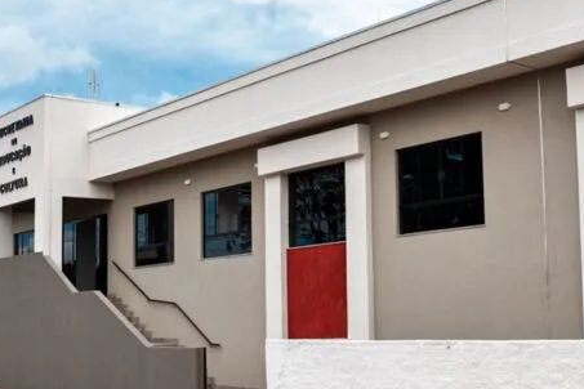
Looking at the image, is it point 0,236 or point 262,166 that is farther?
point 0,236

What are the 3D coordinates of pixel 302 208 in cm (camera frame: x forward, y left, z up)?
(2043, -22, -28)

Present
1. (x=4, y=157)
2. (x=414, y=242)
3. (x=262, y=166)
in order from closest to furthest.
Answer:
(x=414, y=242) < (x=262, y=166) < (x=4, y=157)

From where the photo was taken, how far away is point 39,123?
1053 inches

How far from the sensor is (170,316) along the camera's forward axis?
79.7ft

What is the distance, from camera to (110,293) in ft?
88.8

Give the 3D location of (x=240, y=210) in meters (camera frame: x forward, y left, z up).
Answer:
(22.44, 1.15, -0.36)

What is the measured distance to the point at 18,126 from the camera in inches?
1106

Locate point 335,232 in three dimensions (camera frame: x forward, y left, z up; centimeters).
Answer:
(1937, -86, -74)

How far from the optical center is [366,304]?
17904mm

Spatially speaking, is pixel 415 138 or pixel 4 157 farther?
pixel 4 157

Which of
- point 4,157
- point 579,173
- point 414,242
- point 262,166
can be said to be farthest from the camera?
point 4,157

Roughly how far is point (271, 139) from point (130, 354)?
17.5ft

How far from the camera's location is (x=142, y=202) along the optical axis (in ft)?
84.9

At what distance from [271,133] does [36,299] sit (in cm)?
811

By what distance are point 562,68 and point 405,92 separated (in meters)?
2.95

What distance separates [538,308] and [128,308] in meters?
13.8

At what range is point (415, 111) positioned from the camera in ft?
58.0

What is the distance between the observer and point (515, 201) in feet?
51.0

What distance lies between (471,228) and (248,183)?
7.12 m

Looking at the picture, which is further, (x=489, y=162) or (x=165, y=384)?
(x=165, y=384)

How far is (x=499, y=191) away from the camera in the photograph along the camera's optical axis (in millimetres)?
15799

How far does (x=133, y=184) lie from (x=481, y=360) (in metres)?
15.2
